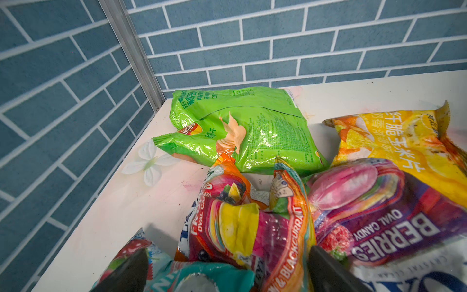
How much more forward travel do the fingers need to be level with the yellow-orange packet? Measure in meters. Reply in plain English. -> Estimated 0.107 meters.
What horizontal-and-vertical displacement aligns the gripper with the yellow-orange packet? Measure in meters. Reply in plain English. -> Approximately 0.198 meters to the right and 0.028 meters up.
